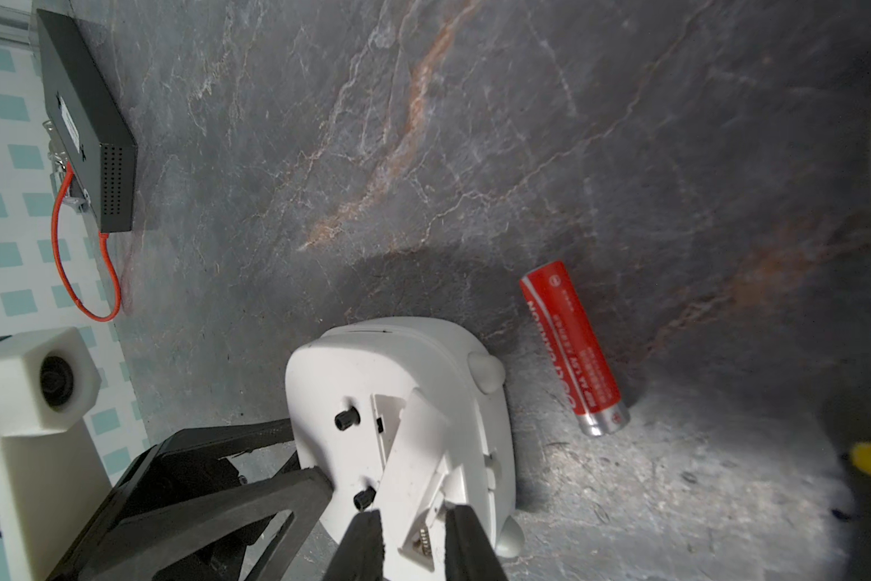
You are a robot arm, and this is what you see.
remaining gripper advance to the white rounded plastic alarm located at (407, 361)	4 cm.
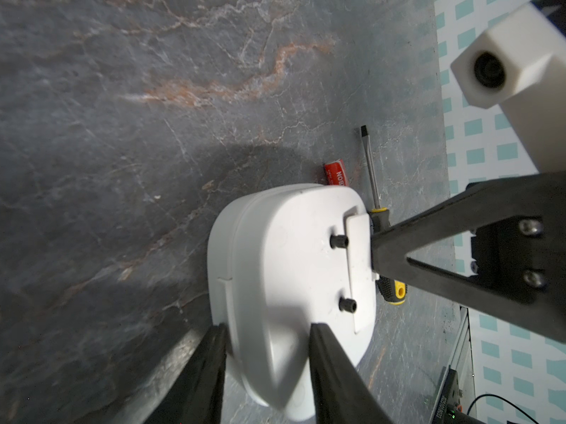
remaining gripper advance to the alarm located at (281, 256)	1 cm.
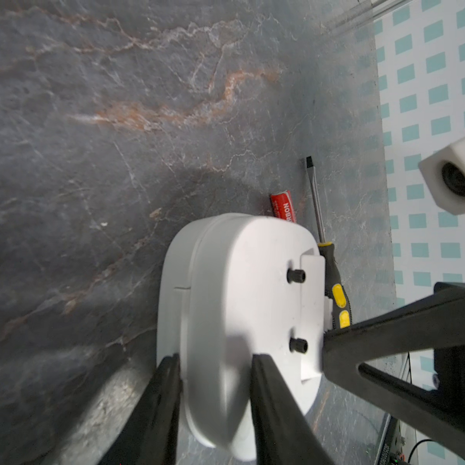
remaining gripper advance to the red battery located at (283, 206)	11 cm.
